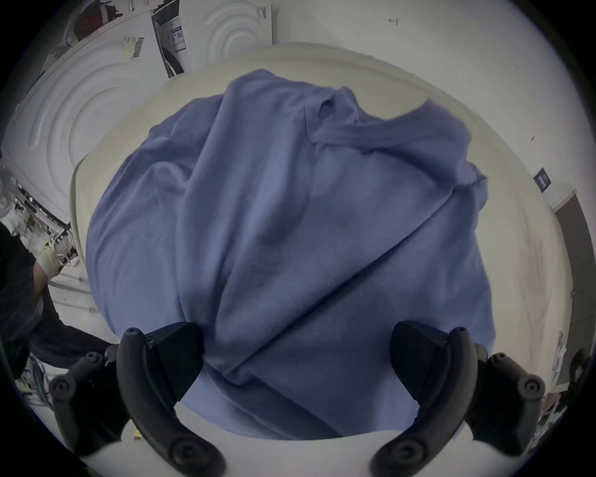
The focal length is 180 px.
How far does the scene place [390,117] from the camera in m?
0.16
